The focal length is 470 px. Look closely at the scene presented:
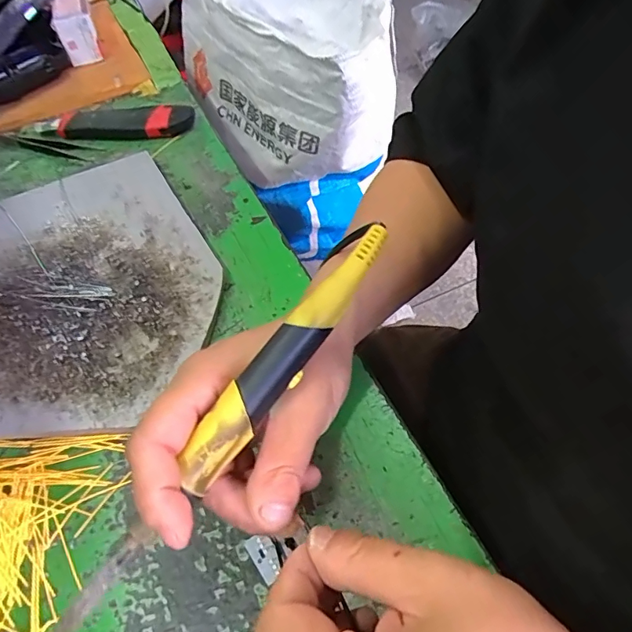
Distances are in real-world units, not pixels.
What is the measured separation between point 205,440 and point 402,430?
0.143 meters

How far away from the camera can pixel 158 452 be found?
0.568 feet

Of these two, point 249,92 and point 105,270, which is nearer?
point 105,270

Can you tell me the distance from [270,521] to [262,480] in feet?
0.052

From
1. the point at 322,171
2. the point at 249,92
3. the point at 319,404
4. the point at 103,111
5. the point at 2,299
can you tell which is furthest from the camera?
the point at 322,171

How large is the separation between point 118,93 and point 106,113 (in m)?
0.073

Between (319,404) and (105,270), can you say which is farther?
(105,270)

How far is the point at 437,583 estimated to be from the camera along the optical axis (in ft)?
0.514

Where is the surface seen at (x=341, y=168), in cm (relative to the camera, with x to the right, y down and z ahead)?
(3.6, -21.0, 66.5)

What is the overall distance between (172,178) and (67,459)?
273mm

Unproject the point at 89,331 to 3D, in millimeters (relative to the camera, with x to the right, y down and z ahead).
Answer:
(-159, 11, 329)

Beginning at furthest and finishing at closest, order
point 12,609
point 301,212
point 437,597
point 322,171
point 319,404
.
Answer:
point 301,212, point 322,171, point 12,609, point 319,404, point 437,597

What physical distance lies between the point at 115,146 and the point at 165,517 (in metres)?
0.433

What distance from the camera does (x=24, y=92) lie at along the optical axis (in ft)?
1.769

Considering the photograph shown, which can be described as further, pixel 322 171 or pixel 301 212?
pixel 301 212

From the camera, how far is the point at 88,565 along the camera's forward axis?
0.819ft

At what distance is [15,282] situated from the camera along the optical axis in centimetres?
35.8

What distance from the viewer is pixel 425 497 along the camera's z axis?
10.35 inches

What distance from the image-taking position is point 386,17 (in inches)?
22.66

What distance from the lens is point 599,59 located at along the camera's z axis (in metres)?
0.184

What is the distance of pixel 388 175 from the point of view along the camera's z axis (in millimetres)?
335

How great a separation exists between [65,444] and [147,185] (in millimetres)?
245

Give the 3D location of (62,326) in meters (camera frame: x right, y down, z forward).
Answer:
(-0.180, 0.008, 0.332)
